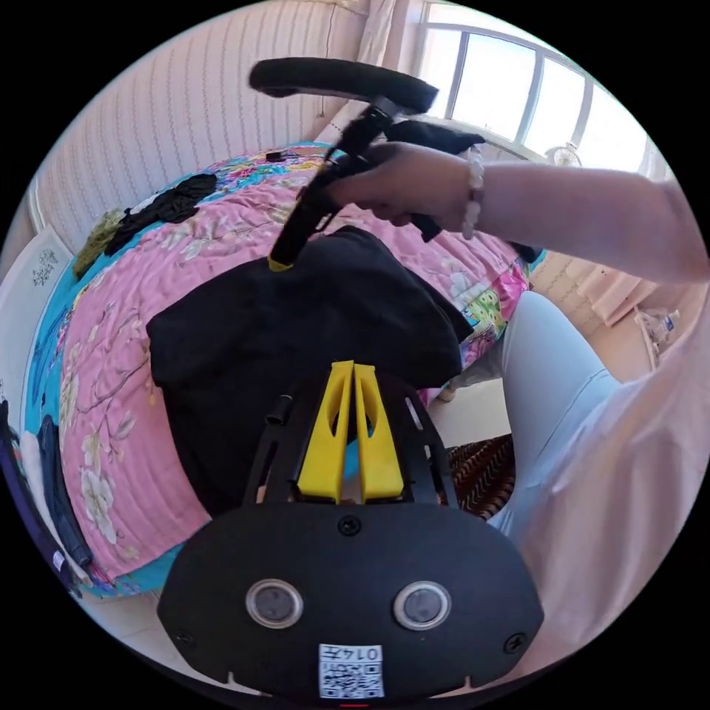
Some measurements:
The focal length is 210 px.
[request] What's the distance to pixel (470, 268) from the camera position? Use cm.
[reply] 38.2 cm
[request] Is the distance from the camera to pixel (281, 340) smaller than the distance from the camera to pixel (225, 228)? Write 1 for yes and 0 for no.
[reply] 1
[request] Between pixel (482, 267) and pixel (274, 488), which is further from where the shot was taken?
[reply] pixel (482, 267)
[request] Pixel (306, 517) and pixel (350, 262): which of them is farther from the lens?
[reply] pixel (350, 262)
